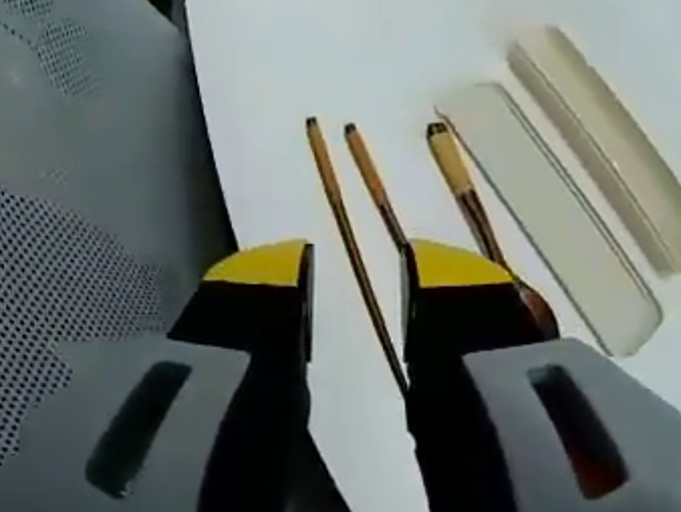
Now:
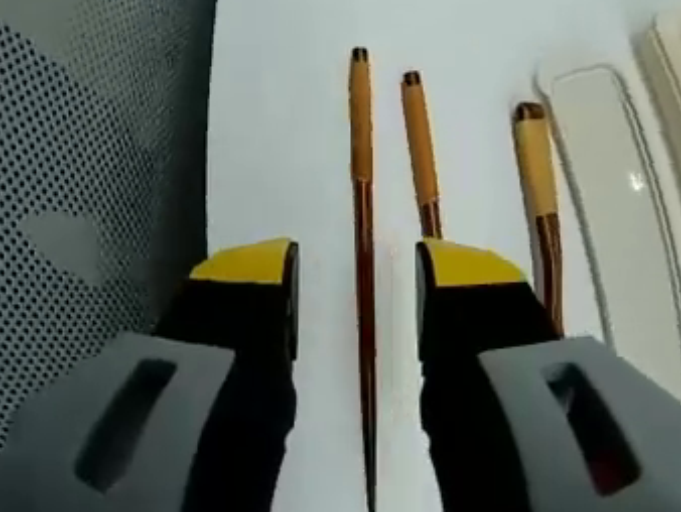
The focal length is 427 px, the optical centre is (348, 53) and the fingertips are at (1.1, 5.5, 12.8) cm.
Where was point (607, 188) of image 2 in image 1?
[509, 164]
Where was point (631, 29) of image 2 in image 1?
[504, 49]
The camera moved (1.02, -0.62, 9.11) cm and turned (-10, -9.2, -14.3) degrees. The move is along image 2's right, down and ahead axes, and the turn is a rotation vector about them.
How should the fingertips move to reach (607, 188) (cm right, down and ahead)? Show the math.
Match in image 1: (509, 164)
Lens distortion: too large to triangulate
Estimated depth: about 17.7 cm
Right of the camera: about 12.9 cm
Down from the camera: about 6.7 cm
From the fingertips = (right, down, depth) - fingertips = (12.9, 6.7, 17.7) - (1.1, 5.5, 12.8) = (11.8, 1.2, 4.9) cm
Between the fingers? no
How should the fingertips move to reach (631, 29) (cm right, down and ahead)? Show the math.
Match in image 1: (504, 49)
Lens distortion: too large to triangulate
Estimated depth: about 22.4 cm
Right of the camera: about 17.7 cm
Down from the camera: about -1.5 cm
From the fingertips = (right, down, depth) - fingertips = (17.7, -1.5, 22.4) - (1.1, 5.5, 12.8) = (16.6, -7.0, 9.6) cm
Between the fingers? no
